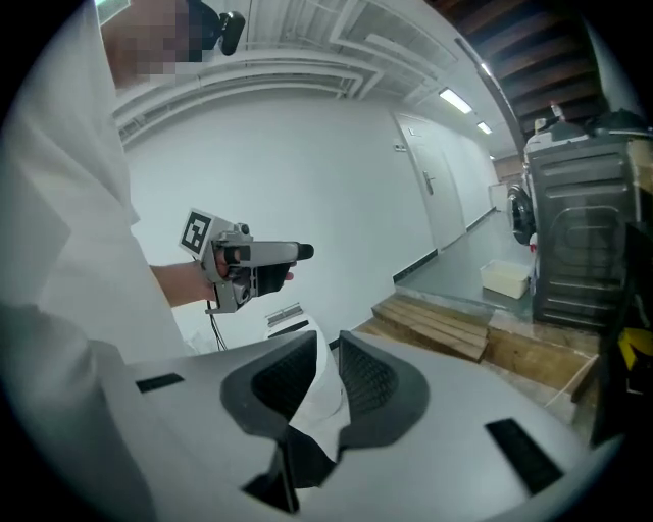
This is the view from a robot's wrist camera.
[INFO] range to the spot at pixel (400, 160): 1.62 metres
[INFO] d(the spot at pixel (459, 284), the spot at pixel (392, 220)): 0.91 metres
[INFO] depth to the spot at pixel (319, 207): 1.27 metres
[INFO] the spot at pixel (432, 251) z distance from camera: 1.83 metres
[INFO] additional distance the spot at pixel (427, 201) beyond the spot at pixel (459, 284): 0.68 metres
[INFO] the spot at pixel (304, 212) camera depth: 1.22 metres
[INFO] straight-line distance the spot at pixel (304, 212) to the spot at pixel (400, 160): 1.43 metres
